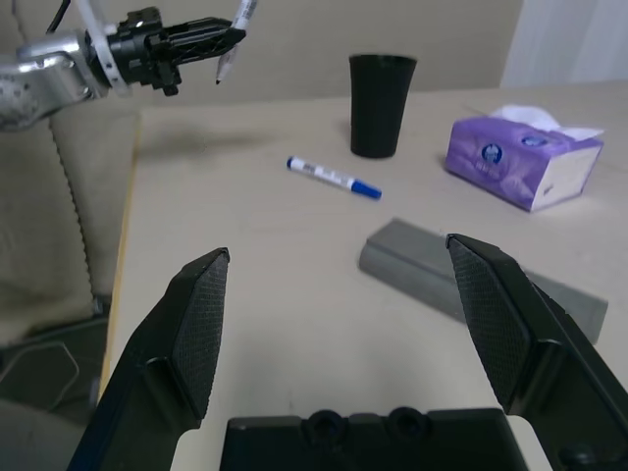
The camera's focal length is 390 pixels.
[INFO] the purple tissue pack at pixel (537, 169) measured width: 0.082m
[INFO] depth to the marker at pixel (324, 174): 0.437m
